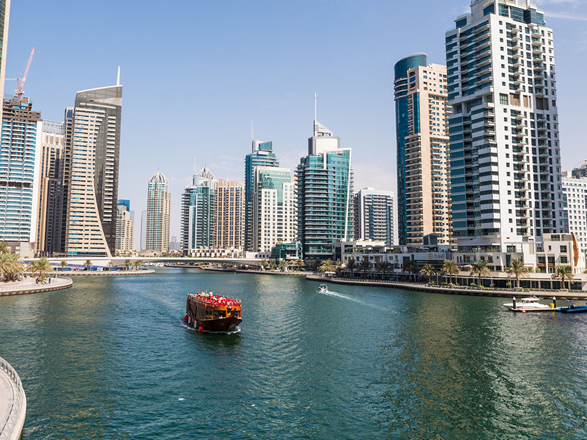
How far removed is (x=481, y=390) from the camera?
46262 millimetres

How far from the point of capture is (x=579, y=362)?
57068 mm

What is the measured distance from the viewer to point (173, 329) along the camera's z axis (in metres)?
78.3

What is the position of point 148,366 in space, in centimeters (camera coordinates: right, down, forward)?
(-1779, 1804, 5268)

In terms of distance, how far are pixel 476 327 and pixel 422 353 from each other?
25.2 metres

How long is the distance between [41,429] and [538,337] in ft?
236

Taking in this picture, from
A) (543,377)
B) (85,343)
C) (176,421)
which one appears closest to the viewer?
(176,421)

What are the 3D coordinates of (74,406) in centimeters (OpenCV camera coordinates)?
(-1970, 1688, 3820)

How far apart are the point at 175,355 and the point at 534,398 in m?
42.1

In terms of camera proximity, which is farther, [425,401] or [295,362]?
[295,362]

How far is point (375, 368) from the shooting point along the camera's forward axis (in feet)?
176

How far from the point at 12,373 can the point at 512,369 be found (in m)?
53.7

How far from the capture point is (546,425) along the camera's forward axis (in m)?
37.9

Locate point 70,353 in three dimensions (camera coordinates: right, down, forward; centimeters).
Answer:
(-3008, 1805, 5700)

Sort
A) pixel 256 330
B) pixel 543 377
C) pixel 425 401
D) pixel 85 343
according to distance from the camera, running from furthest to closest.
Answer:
1. pixel 256 330
2. pixel 85 343
3. pixel 543 377
4. pixel 425 401

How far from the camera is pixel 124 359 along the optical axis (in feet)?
183

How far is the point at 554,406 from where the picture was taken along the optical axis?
4203cm

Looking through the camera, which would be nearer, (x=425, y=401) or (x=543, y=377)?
(x=425, y=401)

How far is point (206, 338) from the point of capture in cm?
7039

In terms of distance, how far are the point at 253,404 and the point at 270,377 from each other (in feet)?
29.4

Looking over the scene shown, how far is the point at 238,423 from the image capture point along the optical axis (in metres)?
36.5

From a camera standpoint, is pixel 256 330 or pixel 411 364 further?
pixel 256 330

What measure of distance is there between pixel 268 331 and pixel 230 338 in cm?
911
